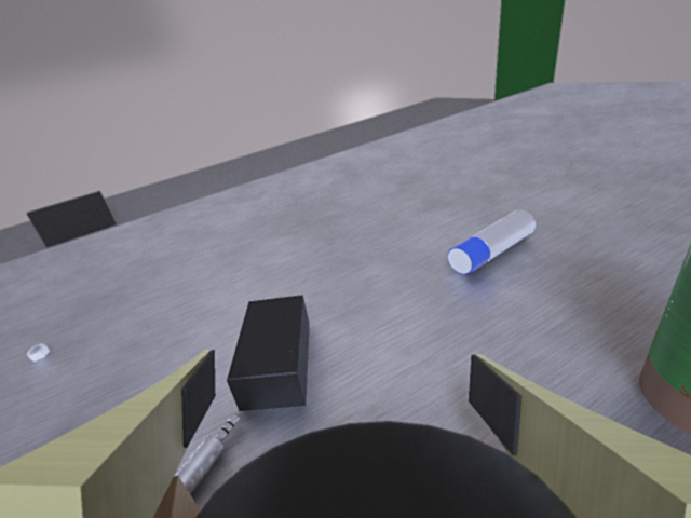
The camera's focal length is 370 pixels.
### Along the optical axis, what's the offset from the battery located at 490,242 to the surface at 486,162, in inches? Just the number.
6.6

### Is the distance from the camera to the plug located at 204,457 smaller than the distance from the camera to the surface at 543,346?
Yes

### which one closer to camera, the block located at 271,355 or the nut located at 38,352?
block

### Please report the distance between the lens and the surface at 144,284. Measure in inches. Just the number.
10.9

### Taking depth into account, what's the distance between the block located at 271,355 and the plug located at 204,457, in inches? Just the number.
1.9

